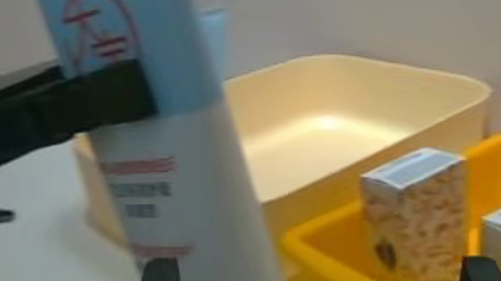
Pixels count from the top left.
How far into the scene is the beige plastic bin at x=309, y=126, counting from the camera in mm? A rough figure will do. Looks like 772 millimeters.
